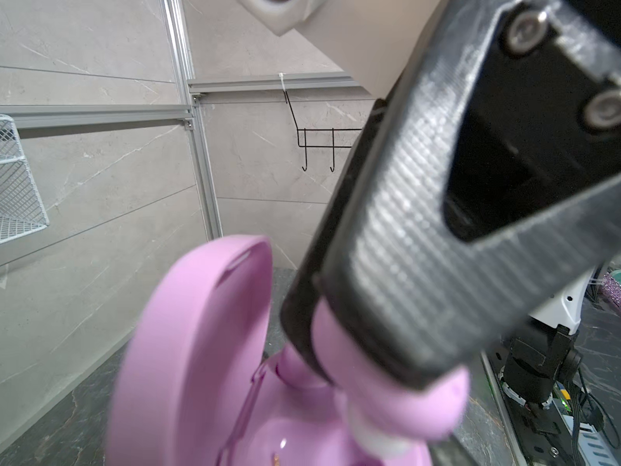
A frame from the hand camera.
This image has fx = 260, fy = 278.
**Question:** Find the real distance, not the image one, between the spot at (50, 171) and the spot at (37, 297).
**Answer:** 0.20m.

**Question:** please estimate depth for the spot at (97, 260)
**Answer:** 0.55m.

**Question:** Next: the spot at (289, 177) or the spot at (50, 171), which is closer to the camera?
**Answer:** The spot at (50, 171).

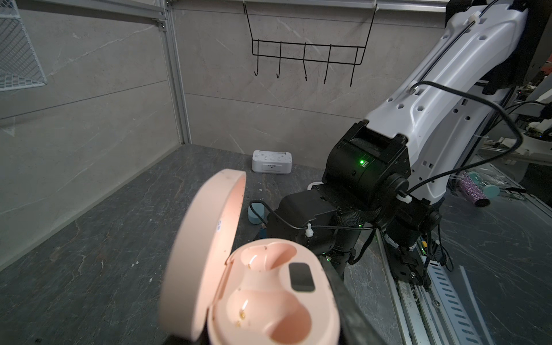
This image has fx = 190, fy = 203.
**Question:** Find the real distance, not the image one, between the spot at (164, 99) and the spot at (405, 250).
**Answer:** 0.87m.

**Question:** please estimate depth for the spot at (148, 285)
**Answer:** 0.35m.

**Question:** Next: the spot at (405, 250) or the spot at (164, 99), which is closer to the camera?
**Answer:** The spot at (405, 250).

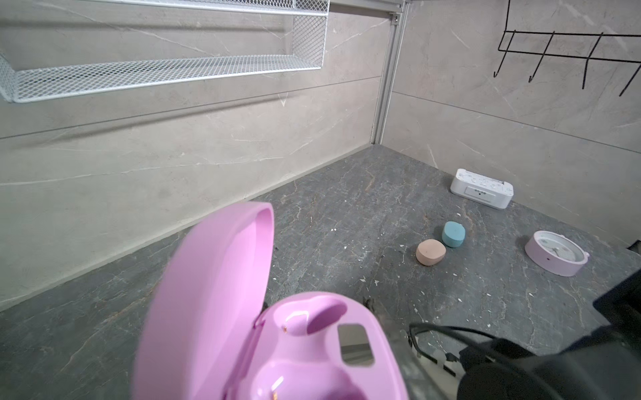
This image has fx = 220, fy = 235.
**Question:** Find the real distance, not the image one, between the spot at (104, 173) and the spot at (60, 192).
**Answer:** 0.06m.

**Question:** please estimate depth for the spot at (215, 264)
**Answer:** 0.07m.

